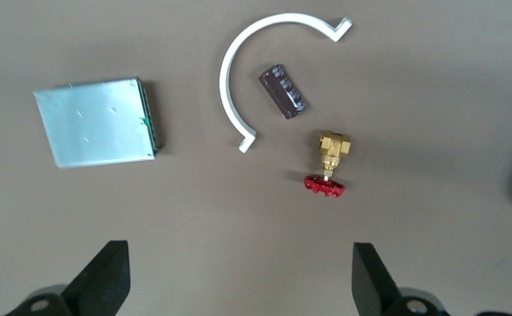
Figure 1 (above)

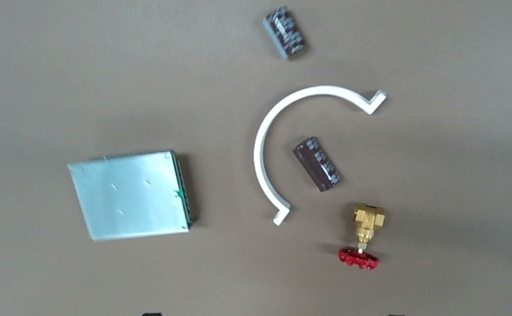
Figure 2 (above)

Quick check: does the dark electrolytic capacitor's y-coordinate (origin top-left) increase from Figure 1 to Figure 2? yes
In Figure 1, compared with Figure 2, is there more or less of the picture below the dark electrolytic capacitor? more
